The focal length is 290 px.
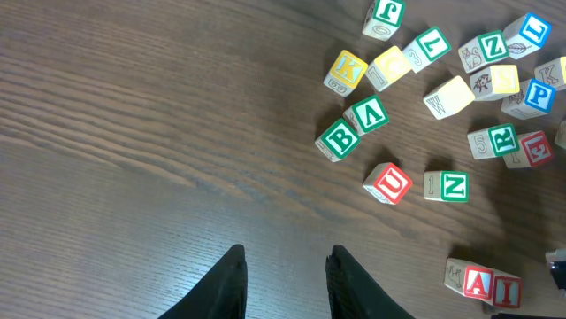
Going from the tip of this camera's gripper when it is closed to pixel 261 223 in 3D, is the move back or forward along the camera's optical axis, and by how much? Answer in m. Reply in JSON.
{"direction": "forward", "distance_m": 0.197}

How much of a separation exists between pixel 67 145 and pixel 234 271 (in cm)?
29.3

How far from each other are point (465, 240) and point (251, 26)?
1.075 ft

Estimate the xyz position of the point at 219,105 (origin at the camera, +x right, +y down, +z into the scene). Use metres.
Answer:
(-0.068, -0.056, 0.299)

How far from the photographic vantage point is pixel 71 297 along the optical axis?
10.69 inches

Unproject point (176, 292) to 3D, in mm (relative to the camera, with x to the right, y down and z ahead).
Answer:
(-107, 130, 280)

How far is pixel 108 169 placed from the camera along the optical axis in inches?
11.18

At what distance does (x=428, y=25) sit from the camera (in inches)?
12.84

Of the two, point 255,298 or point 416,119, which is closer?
point 255,298

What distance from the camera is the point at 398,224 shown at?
0.999 ft

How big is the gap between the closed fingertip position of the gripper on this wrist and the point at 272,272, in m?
0.21

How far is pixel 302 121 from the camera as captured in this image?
0.30 metres

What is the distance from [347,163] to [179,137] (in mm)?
175

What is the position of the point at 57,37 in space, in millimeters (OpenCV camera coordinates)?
(-233, -125, 290)

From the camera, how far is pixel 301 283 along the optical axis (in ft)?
0.95

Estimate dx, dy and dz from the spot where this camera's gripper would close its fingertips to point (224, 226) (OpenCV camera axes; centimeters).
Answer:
(-6.0, 3.3, 19.4)

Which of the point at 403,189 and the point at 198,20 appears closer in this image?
the point at 403,189

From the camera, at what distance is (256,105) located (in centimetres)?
30.2

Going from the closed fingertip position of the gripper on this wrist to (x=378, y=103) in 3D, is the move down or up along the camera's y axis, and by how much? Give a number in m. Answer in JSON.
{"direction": "up", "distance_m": 0.089}

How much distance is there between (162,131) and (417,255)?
29.6 centimetres

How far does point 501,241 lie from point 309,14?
32.7 cm

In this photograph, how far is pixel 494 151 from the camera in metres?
0.29

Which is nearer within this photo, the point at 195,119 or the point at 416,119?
the point at 195,119

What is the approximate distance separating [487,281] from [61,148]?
1.439 feet

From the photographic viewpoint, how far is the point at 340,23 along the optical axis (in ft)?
1.04
